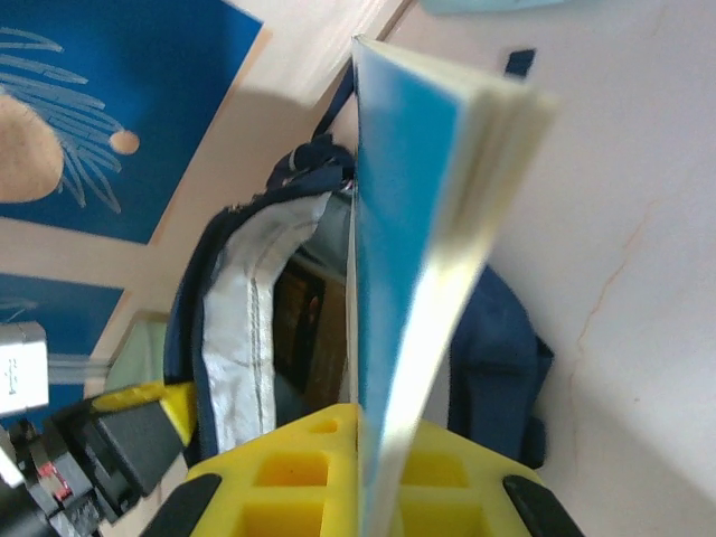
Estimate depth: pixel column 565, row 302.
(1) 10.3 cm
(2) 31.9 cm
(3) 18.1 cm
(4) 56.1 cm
(2)

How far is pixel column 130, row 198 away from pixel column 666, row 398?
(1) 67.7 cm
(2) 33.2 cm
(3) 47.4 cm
(1)

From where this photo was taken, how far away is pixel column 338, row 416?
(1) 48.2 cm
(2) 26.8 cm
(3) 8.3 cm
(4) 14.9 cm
(3)

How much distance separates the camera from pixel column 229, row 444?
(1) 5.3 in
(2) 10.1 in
(2)

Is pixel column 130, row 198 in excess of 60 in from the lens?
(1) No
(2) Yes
(1)

